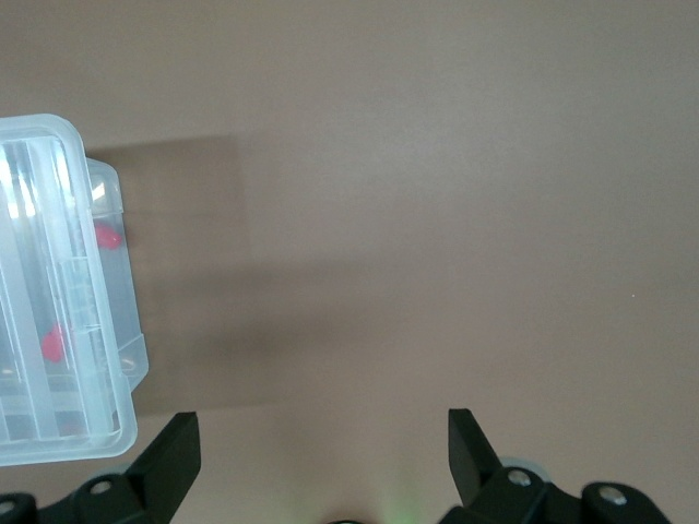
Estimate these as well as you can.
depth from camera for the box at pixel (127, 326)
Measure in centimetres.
About 62.5cm from the camera.
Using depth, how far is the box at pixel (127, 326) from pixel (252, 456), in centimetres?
I get 29.1cm.
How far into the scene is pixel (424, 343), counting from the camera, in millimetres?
The depth is 657mm.
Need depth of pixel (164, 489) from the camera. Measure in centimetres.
Estimated at 12.3cm.
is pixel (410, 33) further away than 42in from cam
no
